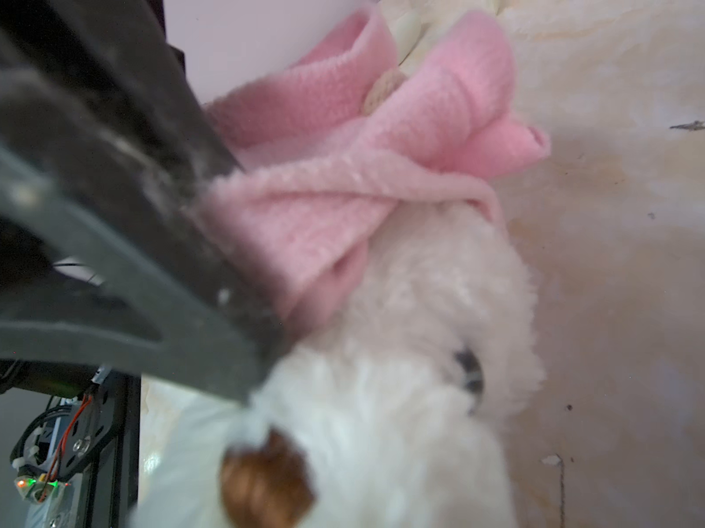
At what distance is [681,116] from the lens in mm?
160

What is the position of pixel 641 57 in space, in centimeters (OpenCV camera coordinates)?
(19.5, -13.0, 19.1)

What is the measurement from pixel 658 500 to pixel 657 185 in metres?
0.134

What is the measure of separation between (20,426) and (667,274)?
650 mm

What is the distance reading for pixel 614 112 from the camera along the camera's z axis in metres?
0.182

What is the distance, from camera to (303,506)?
3.6cm

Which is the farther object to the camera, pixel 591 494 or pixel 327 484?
pixel 591 494

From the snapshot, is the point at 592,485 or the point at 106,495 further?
the point at 106,495

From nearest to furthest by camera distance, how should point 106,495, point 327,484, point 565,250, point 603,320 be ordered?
point 327,484, point 603,320, point 565,250, point 106,495

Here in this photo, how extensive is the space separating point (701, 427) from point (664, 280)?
0.182 feet

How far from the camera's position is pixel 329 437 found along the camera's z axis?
0.041 meters

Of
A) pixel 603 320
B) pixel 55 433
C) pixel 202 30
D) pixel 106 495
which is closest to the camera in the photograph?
pixel 603 320

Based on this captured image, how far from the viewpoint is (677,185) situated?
0.145 m

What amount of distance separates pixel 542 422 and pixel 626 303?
64 millimetres

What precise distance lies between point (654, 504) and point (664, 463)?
14 millimetres

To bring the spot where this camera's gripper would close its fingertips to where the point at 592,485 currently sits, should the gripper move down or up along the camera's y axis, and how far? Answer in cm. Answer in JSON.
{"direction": "down", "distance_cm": 3.2}

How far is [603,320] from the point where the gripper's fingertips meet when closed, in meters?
0.124

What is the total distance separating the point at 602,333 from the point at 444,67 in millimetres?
132

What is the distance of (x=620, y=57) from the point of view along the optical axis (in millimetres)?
200

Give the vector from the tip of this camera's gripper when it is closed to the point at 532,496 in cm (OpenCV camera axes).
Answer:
(7.2, 4.0, 2.5)

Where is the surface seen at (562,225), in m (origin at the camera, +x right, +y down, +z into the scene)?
(0.119, -0.021, 0.165)

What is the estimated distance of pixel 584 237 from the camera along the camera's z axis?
157 mm

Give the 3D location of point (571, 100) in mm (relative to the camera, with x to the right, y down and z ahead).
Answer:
(155, -109, 204)

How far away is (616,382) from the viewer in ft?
0.407

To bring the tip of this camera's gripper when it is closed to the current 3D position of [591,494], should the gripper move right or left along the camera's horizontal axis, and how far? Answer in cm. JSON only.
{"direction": "right", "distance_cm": 8.9}

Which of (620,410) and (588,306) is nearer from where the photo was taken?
(620,410)

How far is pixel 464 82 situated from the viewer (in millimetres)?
72
